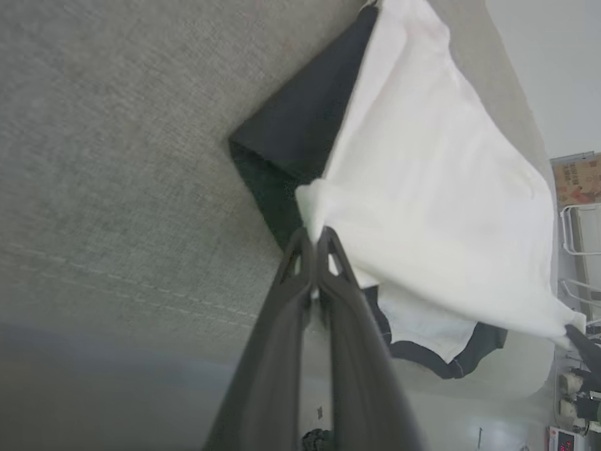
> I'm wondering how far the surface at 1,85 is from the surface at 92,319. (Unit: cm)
9.2
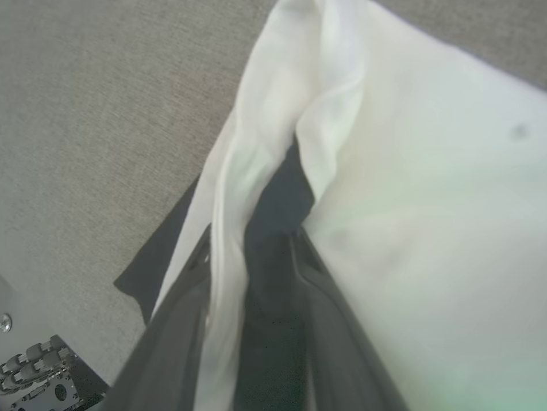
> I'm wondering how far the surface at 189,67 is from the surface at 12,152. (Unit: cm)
14.1
